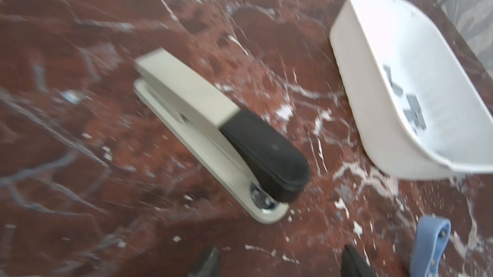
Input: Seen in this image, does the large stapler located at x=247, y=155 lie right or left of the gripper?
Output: left
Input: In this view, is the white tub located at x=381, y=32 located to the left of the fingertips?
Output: nope
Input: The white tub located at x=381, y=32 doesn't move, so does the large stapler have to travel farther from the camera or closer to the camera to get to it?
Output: farther
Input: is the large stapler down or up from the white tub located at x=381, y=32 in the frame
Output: down
